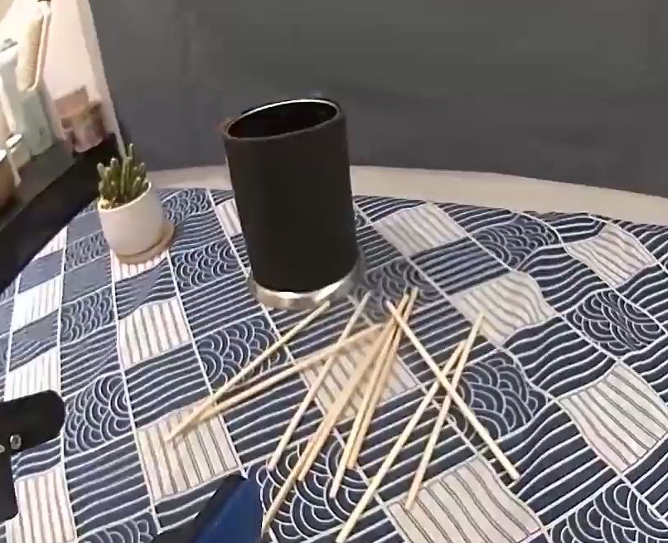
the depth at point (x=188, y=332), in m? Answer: 0.468
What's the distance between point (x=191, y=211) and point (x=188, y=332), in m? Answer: 0.231
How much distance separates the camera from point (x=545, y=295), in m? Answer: 0.437
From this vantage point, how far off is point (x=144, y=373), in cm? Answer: 43.3
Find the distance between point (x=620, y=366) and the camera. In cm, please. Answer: 35.0
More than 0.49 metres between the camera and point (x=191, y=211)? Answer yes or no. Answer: yes
